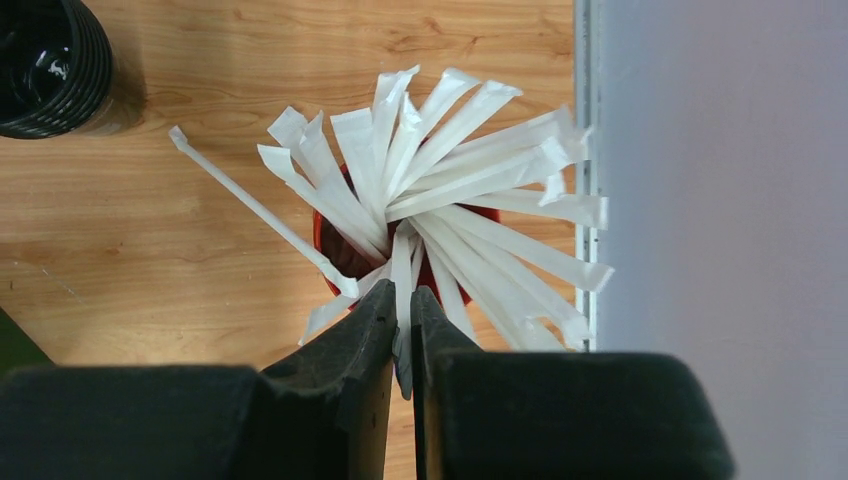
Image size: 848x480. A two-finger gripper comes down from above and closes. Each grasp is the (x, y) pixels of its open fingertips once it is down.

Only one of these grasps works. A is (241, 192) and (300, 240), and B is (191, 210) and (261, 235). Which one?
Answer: A

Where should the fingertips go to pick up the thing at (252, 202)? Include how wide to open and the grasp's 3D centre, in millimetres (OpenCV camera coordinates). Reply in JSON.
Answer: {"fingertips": [[258, 228], [276, 201]], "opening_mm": 26, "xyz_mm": [-123, -19, 346]}

